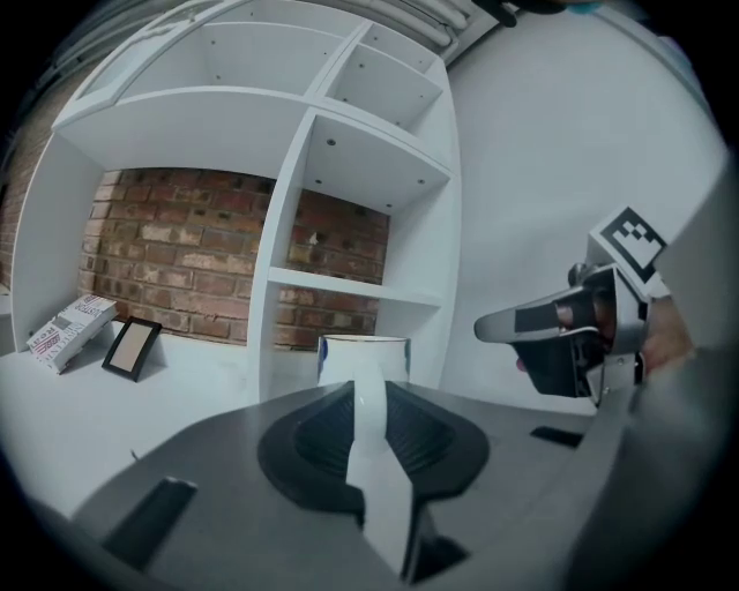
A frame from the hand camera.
Can you tell me which is farther away, the spot at (393, 257) or the spot at (270, 224)?
spot at (393, 257)
Estimate the distance from the camera to the spot at (411, 253). Give it in centimeters. Number only.
37.6
Relative to the camera, is the spot at (329, 176) nearer than the spot at (409, 148)?
no
How far are the spot at (270, 224) and the spot at (218, 369) from each other (centimeters)? Number only.
36.4
How far off is the spot at (465, 391) from whoever took this picture (centimeters)? Number only.
53.8
Guess how far the spot at (218, 369) is from the lens. Give it in centimeters. Number only.
30.5
How far is the spot at (393, 257) from the spot at (329, 176) (centimeters)? Number only.
24.7
